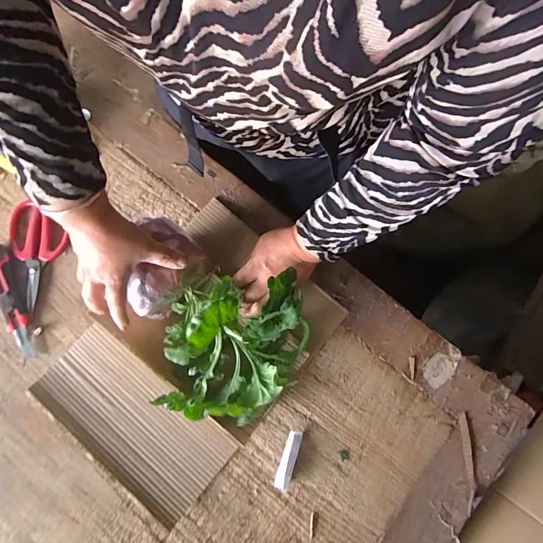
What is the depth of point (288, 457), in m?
0.494
